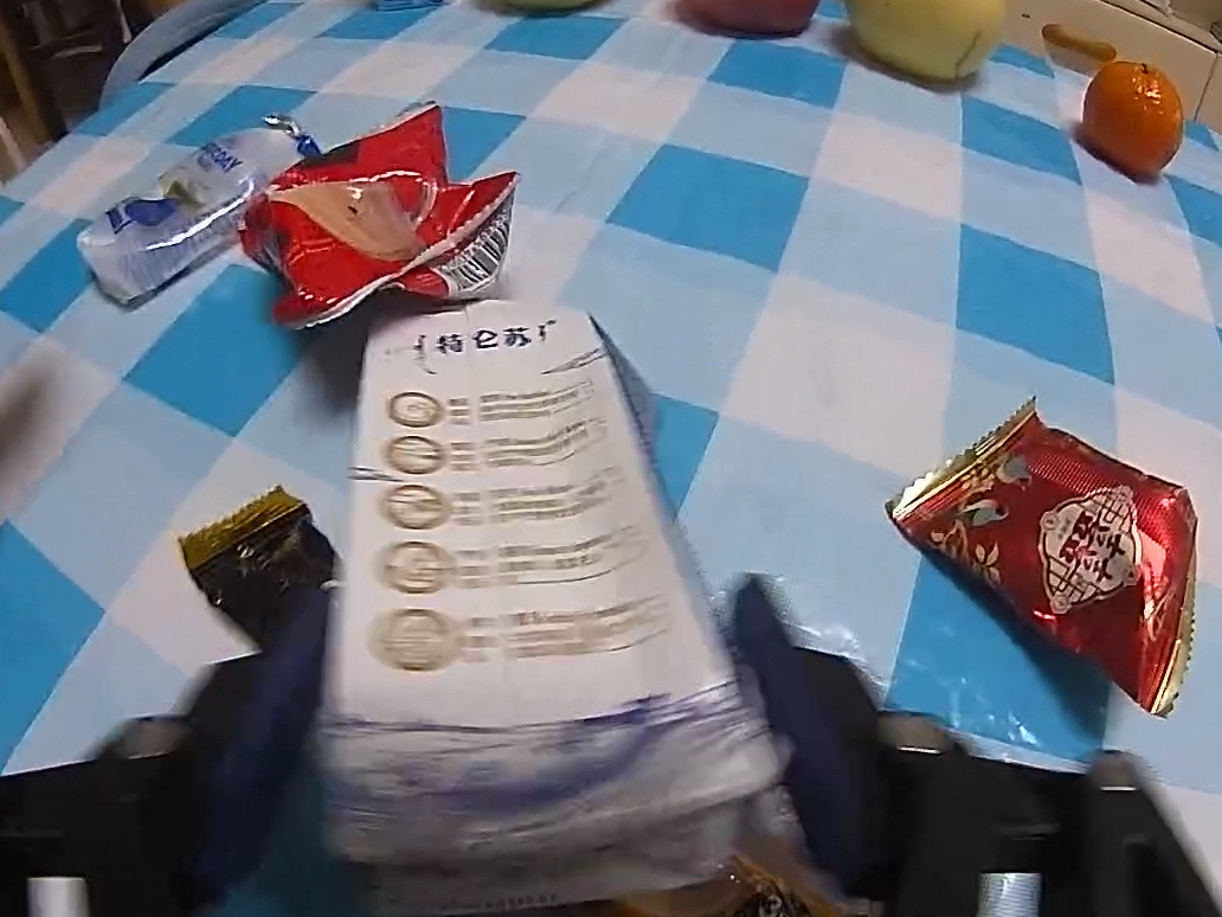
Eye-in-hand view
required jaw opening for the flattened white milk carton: 0.054 m.
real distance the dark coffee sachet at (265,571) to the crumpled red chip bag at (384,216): 0.091 m.
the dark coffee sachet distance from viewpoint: 0.145 m.
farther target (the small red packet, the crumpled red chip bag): The crumpled red chip bag.
